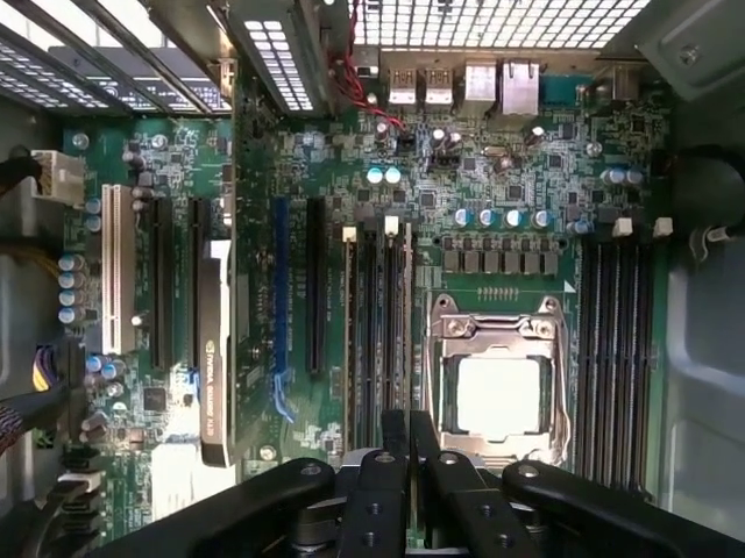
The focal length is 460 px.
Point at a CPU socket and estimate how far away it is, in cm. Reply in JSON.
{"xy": [495, 369], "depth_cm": 23.8}
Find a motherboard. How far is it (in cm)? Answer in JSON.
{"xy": [270, 287], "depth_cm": 22.1}
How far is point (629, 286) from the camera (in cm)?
23.7
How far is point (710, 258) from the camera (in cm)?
21.6
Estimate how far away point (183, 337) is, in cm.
24.4
